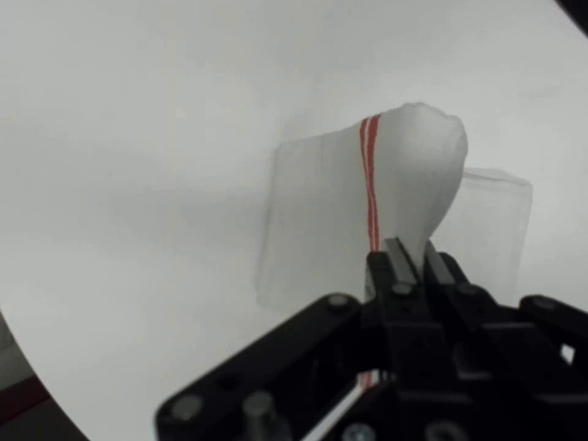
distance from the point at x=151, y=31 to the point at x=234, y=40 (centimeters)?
8.9 cm.
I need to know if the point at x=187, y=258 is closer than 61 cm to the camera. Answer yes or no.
Yes.
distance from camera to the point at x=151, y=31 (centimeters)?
45.9 cm.
